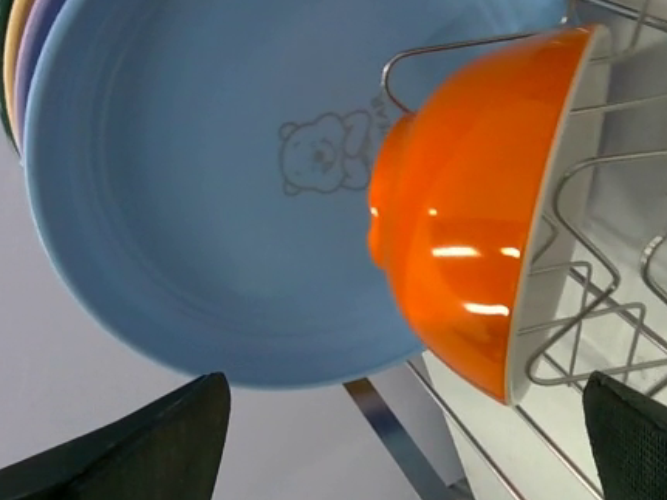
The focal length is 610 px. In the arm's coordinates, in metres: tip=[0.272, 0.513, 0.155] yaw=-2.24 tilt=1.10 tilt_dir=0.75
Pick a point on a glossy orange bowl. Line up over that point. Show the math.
Glossy orange bowl: at (466, 232)
Going straight down, the gripper lands at: (481, 346)
Gap right in the picture ~ -0.015 m
Gap up in the picture ~ 0.024 m
Picture right, in the arm's axes = (cos(yaw), sin(yaw)) = (cos(-2.24), sin(-2.24)) = (-0.620, -0.784)
Picture up, in the arm's axes = (-sin(yaw), cos(yaw)) = (0.784, -0.620)
Move = gap right * picture right + gap up * picture up = -0.015 * (-0.620, -0.784) + 0.024 * (0.784, -0.620) = (0.028, -0.003) m
Target = tip + move = (0.272, 0.513) + (0.028, -0.003) = (0.300, 0.510) m
Length of the move = sqrt(0.028**2 + (-0.003)**2) = 0.028 m
Lined up before moving (within 0.02 m)? 0.028 >= 0.02, so no
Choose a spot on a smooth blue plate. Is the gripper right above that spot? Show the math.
Smooth blue plate: at (211, 186)
Going straight down, the gripper lands at: (481, 346)
Gap right in the picture ~ -0.112 m
Gap up in the picture ~ -0.002 m
Picture right, in the arm's axes = (cos(yaw), sin(yaw)) = (cos(-2.24), sin(-2.24)) = (-0.620, -0.784)
Picture up, in the arm's axes = (-sin(yaw), cos(yaw)) = (0.784, -0.620)
Move = gap right * picture right + gap up * picture up = -0.112 * (-0.620, -0.784) + (-0.002) * (0.784, -0.620) = (0.068, 0.089) m
Target = tip + move = (0.272, 0.513) + (0.068, 0.089) = (0.340, 0.602) m
Length of the move = sqrt(0.068**2 + 0.089**2) = 0.112 m
Lined up (within 0.02 m)? 0.112 >= 0.02, so no
